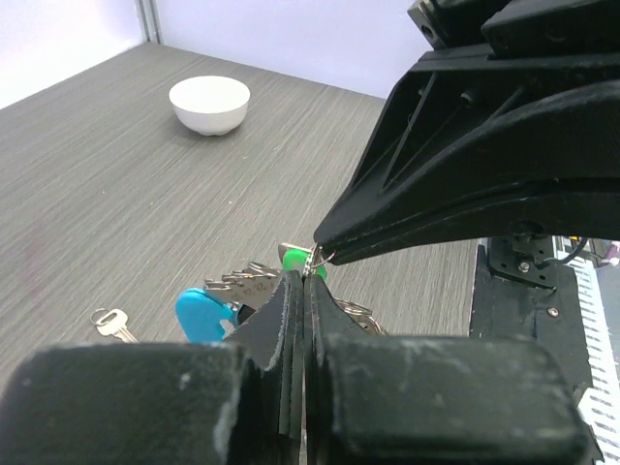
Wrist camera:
> How far is the point at (104, 148) from where the picture was taken?
510mm
> Quick one: depth of the point at (191, 142)?
535mm
> Work out how far the point at (156, 239) is from the camera's viewpoint.
404mm
> Distance of the point at (73, 202) from the lens?
432mm
> From where this photo was taken, how far away is the point at (56, 274)?
362mm
> Work out how far the point at (546, 161) is from the camera's viewpoint.
87mm
> How far from the point at (73, 202) is the point at (156, 239)?
119mm
